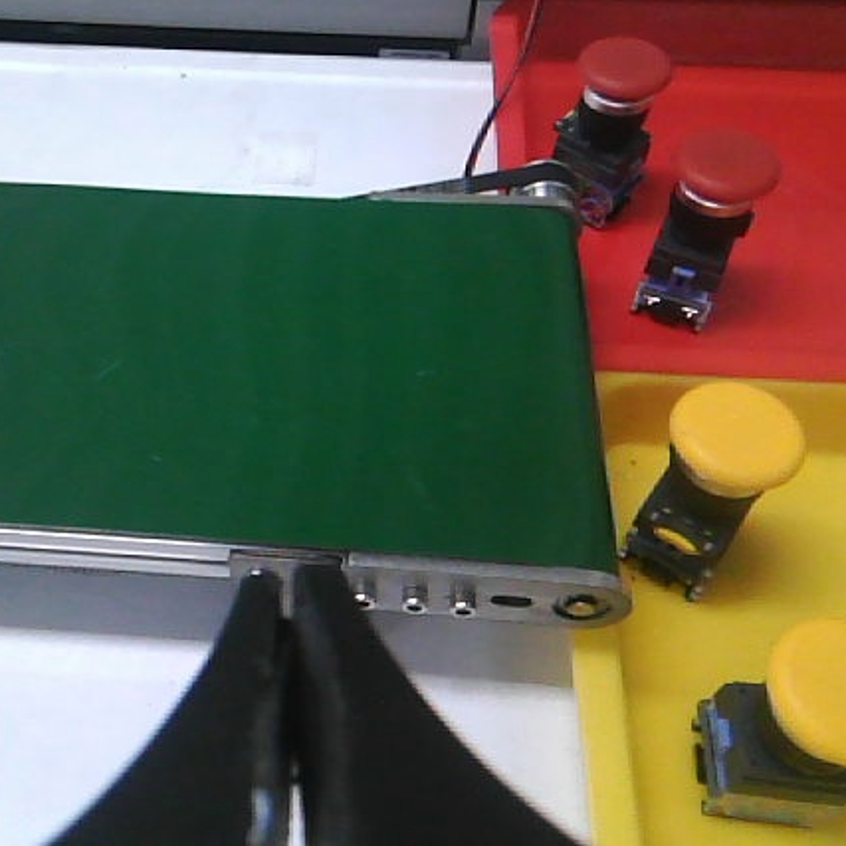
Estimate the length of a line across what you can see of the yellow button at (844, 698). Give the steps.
True size: about 3.6 cm
Opposite edges: (844, 621), (844, 765)
Size in the image = 765 - 621 = 144 px
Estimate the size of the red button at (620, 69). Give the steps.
True size: about 3.5 cm
Opposite edges: (581, 69), (670, 69)
Size in the image = 670 - 581 = 89 px
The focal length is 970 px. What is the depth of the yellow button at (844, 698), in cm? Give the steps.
Distance = focal length * true size / size in the image = 970 * 3.6 / 144 = 24.2 cm
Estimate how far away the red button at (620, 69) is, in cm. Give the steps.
Distance = focal length * true size / size in the image = 970 * 3.5 / 89 = 38.1 cm
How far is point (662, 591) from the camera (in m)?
0.341
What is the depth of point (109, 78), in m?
0.538
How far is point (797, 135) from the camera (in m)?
0.486
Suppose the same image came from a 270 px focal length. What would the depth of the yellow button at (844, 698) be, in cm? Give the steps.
Distance = focal length * true size / size in the image = 270 * 3.6 / 144 = 6.8 cm
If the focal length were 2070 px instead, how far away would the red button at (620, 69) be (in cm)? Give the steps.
Distance = focal length * true size / size in the image = 2070 * 3.5 / 89 = 81.4 cm
